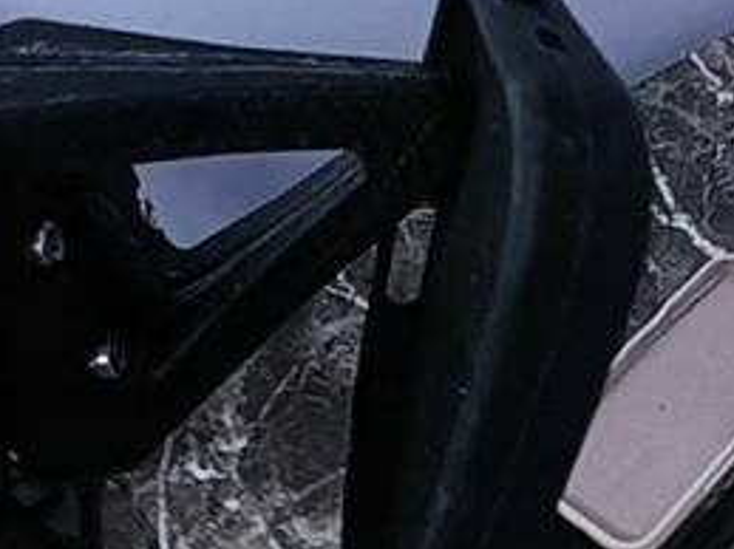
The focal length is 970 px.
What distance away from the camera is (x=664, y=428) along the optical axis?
0.403 m

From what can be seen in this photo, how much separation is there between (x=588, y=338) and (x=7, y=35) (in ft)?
0.355

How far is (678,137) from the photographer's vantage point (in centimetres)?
57.2

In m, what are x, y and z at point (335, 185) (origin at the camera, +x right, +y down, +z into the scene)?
(-0.005, -0.014, 0.147)

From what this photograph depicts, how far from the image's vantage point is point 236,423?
1.884ft

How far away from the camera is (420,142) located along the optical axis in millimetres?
141

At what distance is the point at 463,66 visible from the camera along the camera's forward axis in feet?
0.474

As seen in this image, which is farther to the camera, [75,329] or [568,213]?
[75,329]

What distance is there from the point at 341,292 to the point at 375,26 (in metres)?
0.175

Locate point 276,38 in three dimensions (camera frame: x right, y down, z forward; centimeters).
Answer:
(-6.0, -15.1, 61.0)

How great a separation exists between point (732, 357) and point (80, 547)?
377mm

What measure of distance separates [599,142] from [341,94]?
4.5cm

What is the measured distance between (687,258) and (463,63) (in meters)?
0.389

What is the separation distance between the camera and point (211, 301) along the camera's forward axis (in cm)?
15.0

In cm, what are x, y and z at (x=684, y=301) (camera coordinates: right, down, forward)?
(14.8, 1.4, 43.9)

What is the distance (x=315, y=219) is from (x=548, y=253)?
0.170 feet

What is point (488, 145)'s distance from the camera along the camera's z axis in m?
0.119

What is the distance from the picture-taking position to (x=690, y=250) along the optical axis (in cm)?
50.4

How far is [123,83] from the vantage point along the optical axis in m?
0.133
